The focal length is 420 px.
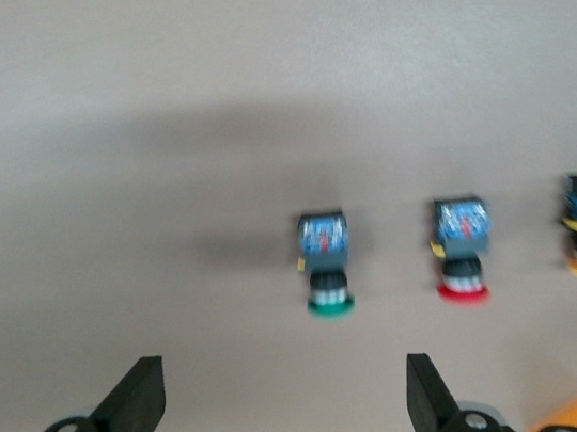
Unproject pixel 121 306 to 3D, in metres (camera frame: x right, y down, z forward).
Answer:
(-0.142, 0.077, 0.360)

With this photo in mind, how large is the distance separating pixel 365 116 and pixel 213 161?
0.390 feet

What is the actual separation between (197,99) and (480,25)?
0.205 metres

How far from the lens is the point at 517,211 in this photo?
0.307 m

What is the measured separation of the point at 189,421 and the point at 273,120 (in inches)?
11.30

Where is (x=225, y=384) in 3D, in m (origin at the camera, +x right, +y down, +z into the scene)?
(-0.056, 0.151, 0.374)

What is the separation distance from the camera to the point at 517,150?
0.293m

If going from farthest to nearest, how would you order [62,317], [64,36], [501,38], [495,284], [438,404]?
[62,317], [495,284], [64,36], [501,38], [438,404]

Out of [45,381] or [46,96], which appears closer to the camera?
[46,96]

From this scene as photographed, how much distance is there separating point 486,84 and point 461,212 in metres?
0.093

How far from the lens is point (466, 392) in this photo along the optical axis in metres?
0.357

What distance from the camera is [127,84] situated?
0.306m

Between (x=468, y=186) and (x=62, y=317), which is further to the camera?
(x=62, y=317)

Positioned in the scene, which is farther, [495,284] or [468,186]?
[495,284]

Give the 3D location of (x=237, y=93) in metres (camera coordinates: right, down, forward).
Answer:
(-0.036, -0.089, 0.300)

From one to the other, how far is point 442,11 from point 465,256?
173mm

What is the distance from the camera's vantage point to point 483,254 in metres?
0.319

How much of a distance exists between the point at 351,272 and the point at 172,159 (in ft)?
0.542

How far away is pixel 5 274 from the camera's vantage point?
1.182 ft

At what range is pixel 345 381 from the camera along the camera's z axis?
364 millimetres

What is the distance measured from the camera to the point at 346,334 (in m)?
0.350

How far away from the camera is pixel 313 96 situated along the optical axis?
0.296 m

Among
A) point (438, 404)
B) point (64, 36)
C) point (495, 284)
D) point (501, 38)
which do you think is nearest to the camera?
point (438, 404)
